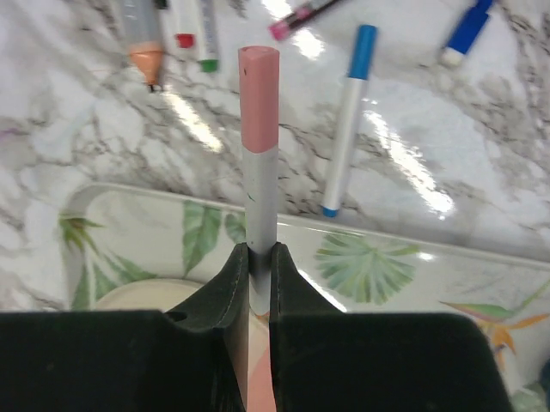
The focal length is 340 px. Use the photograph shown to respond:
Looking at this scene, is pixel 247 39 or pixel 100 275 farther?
pixel 100 275

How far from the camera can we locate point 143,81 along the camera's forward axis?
0.24 m

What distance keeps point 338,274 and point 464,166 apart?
0.375 ft

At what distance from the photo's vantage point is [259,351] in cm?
27.3

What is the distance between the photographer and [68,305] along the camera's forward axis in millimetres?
297

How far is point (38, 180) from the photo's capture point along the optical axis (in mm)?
278

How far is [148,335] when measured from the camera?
0.128ft

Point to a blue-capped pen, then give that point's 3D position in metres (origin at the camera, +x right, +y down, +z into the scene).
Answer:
(348,120), at (0.046, -0.057, 0.220)

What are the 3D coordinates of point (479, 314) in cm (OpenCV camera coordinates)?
(14.9, 7.8, 24.5)

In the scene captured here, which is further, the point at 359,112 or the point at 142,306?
the point at 142,306

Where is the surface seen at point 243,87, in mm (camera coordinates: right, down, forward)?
(-10, -36, 100)

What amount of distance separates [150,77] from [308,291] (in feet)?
0.65

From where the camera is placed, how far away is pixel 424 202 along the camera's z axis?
233 mm

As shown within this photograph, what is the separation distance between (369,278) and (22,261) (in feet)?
1.01

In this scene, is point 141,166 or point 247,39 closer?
point 247,39

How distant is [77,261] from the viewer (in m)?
0.28

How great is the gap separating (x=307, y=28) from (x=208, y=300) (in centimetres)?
18.9

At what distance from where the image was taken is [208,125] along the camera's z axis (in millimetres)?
240
